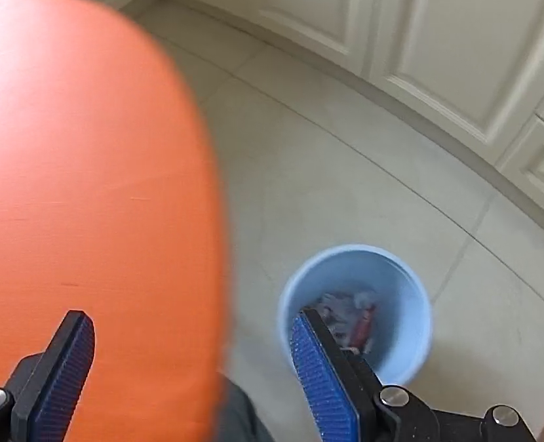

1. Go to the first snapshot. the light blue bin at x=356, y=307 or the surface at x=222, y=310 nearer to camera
The surface at x=222, y=310.
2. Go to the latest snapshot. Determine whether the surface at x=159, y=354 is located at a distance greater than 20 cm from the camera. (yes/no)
No.
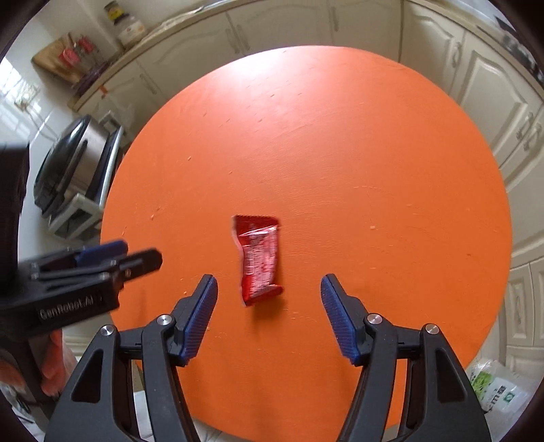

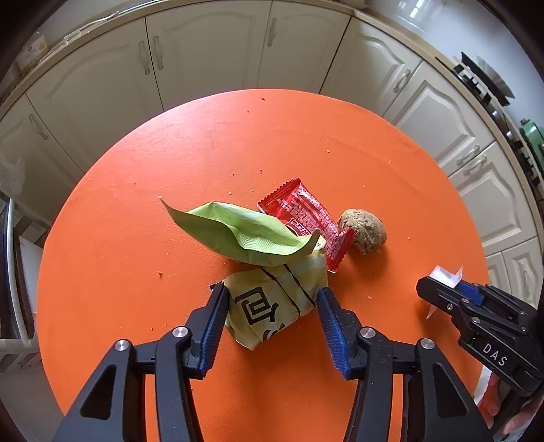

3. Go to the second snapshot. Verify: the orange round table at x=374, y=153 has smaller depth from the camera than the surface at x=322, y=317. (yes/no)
No.
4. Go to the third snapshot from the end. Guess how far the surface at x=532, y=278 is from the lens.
Around 85.8 cm.
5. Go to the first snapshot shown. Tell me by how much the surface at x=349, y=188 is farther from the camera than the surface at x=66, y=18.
Around 71.0 cm.
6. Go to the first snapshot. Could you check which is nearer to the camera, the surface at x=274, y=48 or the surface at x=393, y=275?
The surface at x=393, y=275.
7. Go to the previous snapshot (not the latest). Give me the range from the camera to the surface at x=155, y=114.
Around 31.5 cm.
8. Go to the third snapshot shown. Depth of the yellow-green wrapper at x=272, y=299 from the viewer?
Around 11.5 cm.
